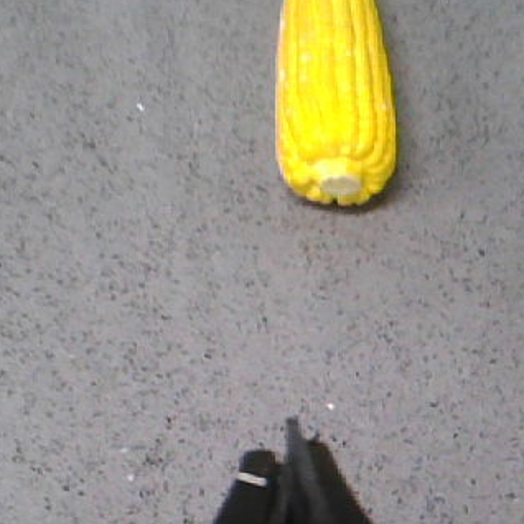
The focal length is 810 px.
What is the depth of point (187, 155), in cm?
37.8
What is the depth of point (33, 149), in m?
0.382
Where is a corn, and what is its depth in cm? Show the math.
Location: (336, 126)
Edges: (277, 67), (386, 62)
Size in pixels = √((386 − 277)² + (67 − 62)²) = 109 px
Actual size ≈ 4.8 cm
Depth = focal length × actual size ÷ size in pixels = 810 × 4.8 ÷ 109 = 35.7 cm
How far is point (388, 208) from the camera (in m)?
0.357
